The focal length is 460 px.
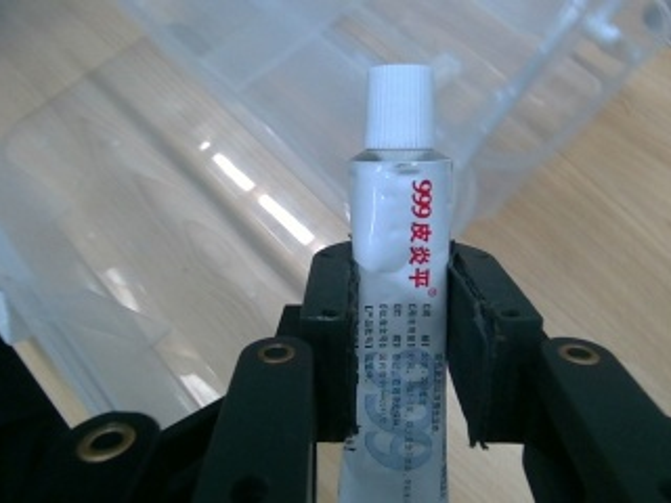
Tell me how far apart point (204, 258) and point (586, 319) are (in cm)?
24.7

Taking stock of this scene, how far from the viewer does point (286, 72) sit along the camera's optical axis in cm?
35.9

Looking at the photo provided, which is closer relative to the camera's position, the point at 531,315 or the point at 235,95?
the point at 531,315

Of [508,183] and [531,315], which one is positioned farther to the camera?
[508,183]

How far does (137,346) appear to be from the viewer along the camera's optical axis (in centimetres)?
29.0

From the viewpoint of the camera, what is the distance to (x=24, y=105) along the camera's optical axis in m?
0.36

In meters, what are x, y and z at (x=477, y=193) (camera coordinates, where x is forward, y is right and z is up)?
(0.310, 0.098, 0.040)

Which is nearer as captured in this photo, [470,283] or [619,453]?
[619,453]

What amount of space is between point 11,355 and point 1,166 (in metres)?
0.14

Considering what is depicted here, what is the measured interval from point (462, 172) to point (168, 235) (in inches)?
8.15

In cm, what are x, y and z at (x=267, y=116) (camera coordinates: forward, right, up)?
(34.5, -5.0, 10.2)

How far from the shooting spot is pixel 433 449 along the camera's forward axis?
0.10 meters

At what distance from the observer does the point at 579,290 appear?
28.1 centimetres

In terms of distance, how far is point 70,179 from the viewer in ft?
1.11

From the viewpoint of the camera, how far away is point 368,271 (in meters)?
0.09

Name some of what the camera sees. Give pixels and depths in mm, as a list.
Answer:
- box (177, 158): 338 mm
- tube (399, 210): 91 mm

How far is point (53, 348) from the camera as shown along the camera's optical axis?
0.29 metres

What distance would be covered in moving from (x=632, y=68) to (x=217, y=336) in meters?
0.36
